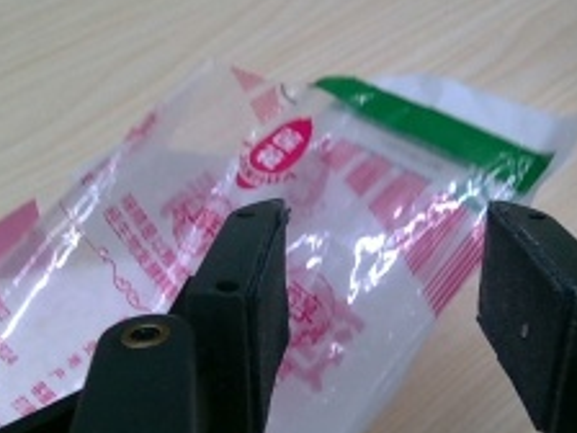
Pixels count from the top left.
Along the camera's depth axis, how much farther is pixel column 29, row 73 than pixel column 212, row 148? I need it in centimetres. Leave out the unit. 10.7
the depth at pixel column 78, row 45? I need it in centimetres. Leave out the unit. 29.3
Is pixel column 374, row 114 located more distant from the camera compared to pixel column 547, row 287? yes
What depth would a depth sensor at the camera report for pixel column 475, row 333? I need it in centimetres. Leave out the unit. 17.7
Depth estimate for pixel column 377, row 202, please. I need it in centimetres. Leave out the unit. 14.7
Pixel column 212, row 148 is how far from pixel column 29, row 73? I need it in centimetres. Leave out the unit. 15.3
